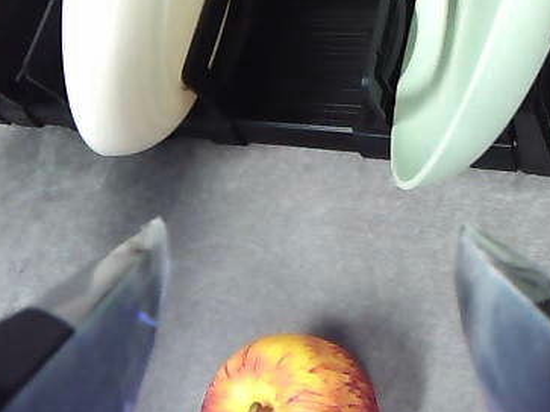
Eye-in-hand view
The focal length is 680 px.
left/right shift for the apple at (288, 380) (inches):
left: 0.4
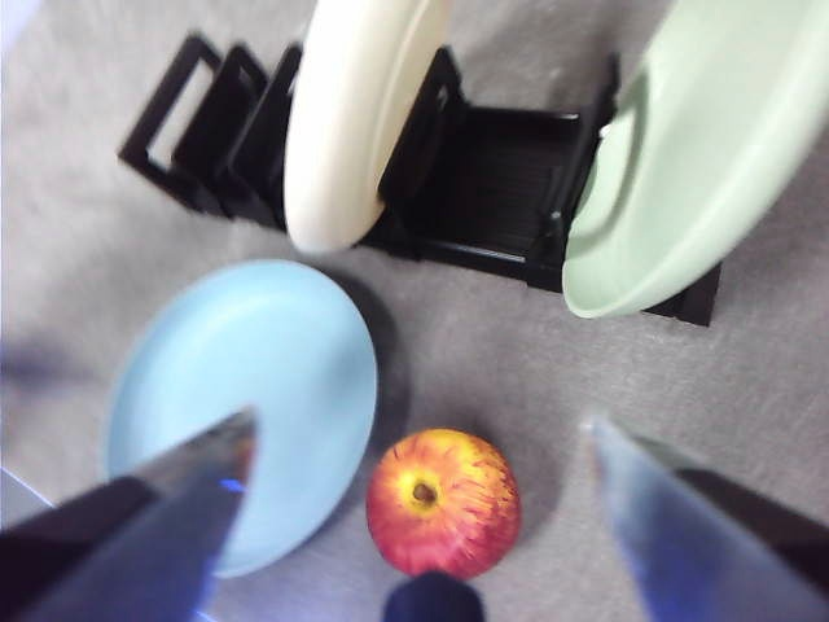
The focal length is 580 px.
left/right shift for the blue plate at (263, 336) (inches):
left: 4.4
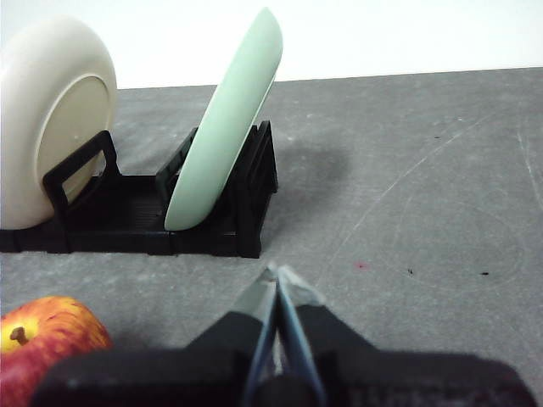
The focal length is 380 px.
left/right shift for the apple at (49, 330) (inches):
left: 4.6
